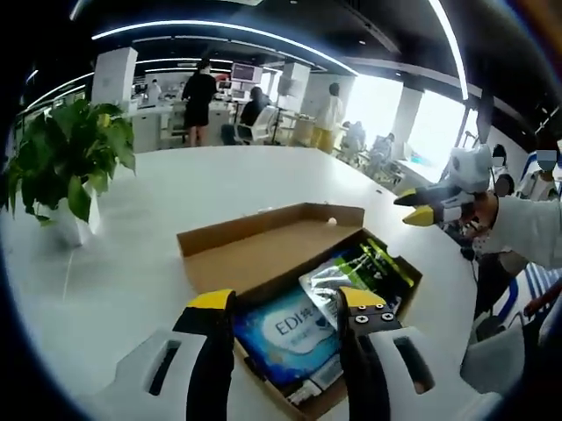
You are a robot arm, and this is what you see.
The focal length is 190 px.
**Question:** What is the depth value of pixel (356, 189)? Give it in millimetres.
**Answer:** 732 mm

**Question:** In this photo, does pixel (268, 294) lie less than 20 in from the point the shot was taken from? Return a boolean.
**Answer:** true

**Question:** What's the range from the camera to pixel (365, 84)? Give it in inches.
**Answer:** 163 in

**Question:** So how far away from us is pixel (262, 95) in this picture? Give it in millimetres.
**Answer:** 2368 mm

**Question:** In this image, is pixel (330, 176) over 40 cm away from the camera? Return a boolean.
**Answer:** true

